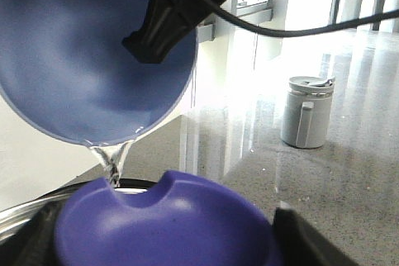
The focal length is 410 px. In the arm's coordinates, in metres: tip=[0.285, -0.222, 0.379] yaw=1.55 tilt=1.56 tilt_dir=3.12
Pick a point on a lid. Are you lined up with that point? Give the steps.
Lid: at (162, 259)
Spot straight below the gripper: (170, 241)
Offset right in the image ≈ -0.002 m
Offset up in the image ≈ -0.006 m
Image right, in the arm's axes = (cos(yaw), sin(yaw)) = (cos(1.55), sin(1.55)) = (0.021, 1.000)
Image up, in the arm's axes = (-sin(yaw), cos(yaw)) = (-1.000, 0.021)
Move = offset right × image right + offset up × image up = -0.002 × (0.021, 1.000) + (-0.006) × (-1.000, 0.021) = (0.006, -0.002) m
New position = tip + move = (0.285, -0.222) + (0.006, -0.002) = (0.291, -0.224) m
Length of the move = √(0.006² + (-0.002)²) = 0.006 m
Lined up (within 0.02 m)? 0.006 < 0.02, so yes
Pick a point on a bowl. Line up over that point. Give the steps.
Bowl: at (72, 44)
Spot straight below the gripper: (170, 241)
Offset right in the image ≈ -0.071 m
Offset up in the image ≈ 0.210 m
Image right, in the arm's axes = (cos(yaw), sin(yaw)) = (cos(1.55), sin(1.55)) = (0.021, 1.000)
Image up, in the arm's axes = (-sin(yaw), cos(yaw)) = (-1.000, 0.021)
Move = offset right × image right + offset up × image up = -0.071 × (0.021, 1.000) + 0.210 × (-1.000, 0.021) = (-0.211, -0.067) m
New position = tip + move = (0.285, -0.222) + (-0.211, -0.067) = (0.074, -0.289) m
Length of the move = √((-0.211)² + (-0.067)²) = 0.221 m
Lined up before the move (within 0.02 m)? 0.221 ≥ 0.02, so no
